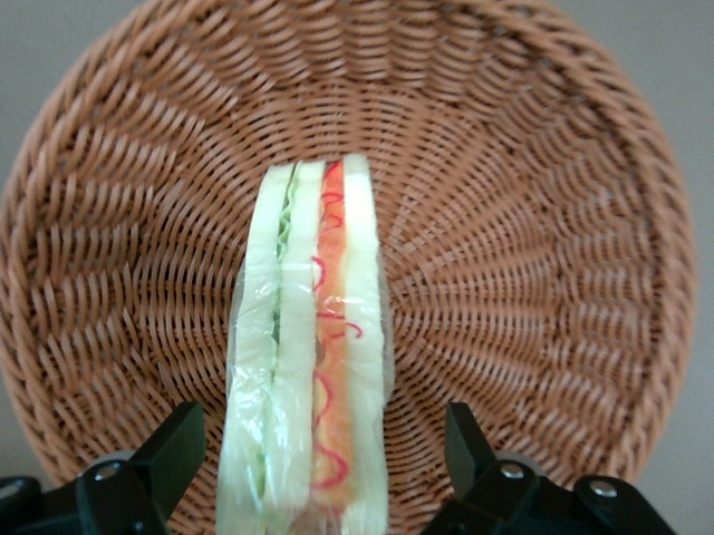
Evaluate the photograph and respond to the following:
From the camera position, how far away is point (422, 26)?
180mm

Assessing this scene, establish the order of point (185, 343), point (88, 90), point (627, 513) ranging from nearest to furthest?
point (627, 513)
point (88, 90)
point (185, 343)

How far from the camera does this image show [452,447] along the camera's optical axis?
13.6 centimetres

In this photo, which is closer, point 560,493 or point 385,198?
point 560,493

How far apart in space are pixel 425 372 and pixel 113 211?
0.17 meters

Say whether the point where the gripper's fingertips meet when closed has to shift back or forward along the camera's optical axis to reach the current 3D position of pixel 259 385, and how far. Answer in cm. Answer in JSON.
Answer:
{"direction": "back", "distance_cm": 3.1}

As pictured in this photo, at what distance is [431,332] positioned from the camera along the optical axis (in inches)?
8.75

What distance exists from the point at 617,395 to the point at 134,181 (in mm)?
243

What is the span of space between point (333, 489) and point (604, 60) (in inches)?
7.24

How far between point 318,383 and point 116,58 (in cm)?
14.2

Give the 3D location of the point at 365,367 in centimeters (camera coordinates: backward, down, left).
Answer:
(-14.0, 3.0, -0.2)

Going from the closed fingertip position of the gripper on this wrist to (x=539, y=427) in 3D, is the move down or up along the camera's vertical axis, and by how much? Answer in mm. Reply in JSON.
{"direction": "down", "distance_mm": 27}

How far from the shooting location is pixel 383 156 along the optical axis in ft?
0.69

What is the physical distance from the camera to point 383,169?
0.21 m

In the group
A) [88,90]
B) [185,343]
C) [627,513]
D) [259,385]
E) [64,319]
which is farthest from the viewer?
[185,343]

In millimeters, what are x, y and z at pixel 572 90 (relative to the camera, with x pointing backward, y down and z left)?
(-175, -74, -87)

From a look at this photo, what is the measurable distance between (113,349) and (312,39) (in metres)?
0.17

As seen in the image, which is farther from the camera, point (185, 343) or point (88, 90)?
point (185, 343)

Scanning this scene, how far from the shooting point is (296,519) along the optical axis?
117mm

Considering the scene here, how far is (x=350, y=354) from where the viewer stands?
0.462ft

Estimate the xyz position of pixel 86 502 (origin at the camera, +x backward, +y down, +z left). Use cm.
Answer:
(-9.7, 5.2, 6.2)

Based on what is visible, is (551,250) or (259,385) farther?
(551,250)

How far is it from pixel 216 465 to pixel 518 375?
165mm

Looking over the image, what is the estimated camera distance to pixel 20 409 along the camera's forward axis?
179 mm

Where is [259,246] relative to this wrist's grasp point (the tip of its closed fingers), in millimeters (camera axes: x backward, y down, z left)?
(-2, -62, 26)

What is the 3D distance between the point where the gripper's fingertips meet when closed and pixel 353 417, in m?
0.04

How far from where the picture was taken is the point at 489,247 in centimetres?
21.9
